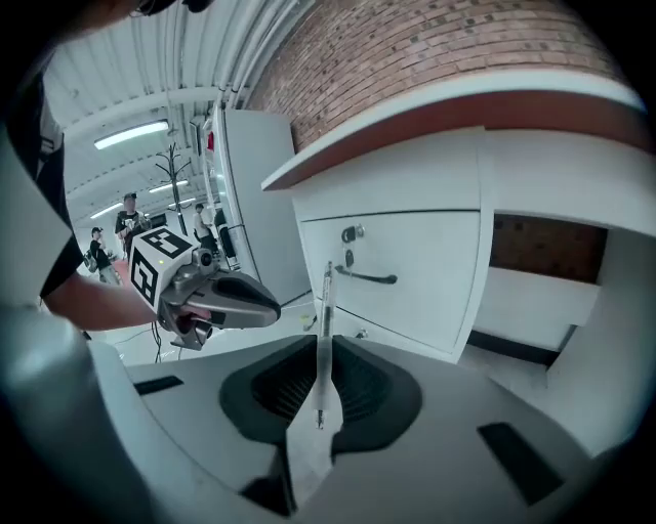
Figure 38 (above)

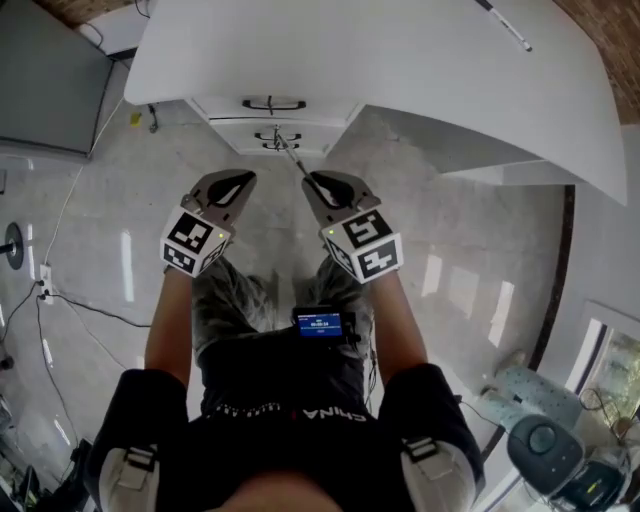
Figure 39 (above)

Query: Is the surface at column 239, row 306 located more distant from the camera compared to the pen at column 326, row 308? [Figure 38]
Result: Yes.
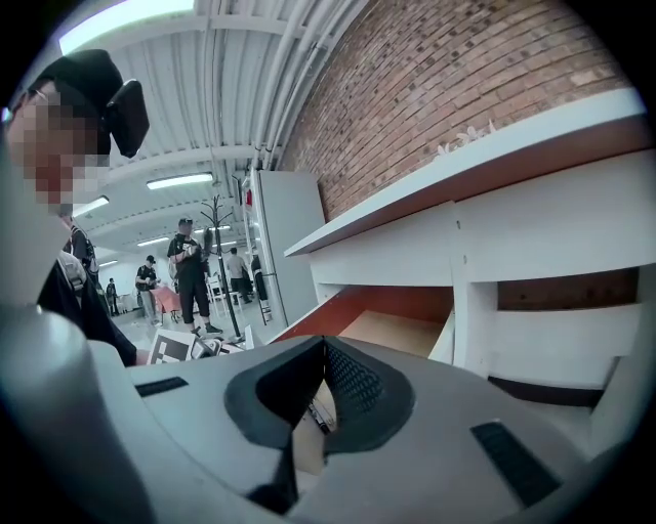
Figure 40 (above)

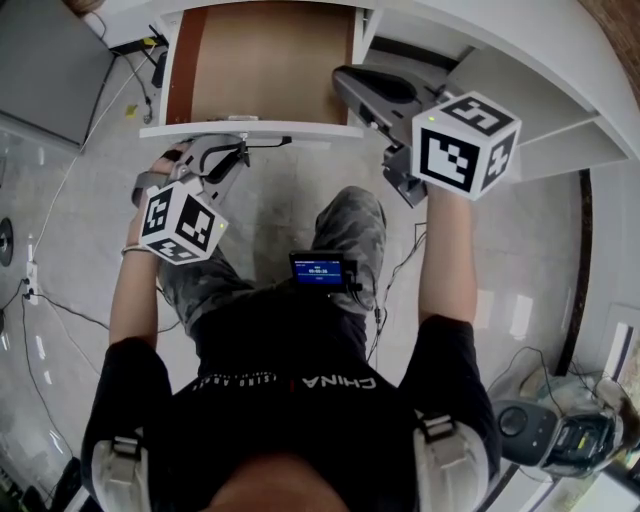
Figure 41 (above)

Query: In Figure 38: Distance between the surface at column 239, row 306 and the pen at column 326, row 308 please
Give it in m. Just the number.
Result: 0.105
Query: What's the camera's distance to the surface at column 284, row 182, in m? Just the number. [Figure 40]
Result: 1.210
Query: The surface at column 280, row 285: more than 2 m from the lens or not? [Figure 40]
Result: No.
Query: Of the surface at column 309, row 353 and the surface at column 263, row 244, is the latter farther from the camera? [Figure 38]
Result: Yes.
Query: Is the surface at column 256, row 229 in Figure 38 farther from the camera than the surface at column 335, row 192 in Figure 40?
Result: No.
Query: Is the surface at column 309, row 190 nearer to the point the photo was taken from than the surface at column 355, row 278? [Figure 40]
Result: No.
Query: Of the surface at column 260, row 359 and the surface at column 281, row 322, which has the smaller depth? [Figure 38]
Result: surface at column 260, row 359
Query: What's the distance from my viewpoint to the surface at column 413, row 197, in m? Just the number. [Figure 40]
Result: 0.104
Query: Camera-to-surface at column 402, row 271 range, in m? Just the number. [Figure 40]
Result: 0.182
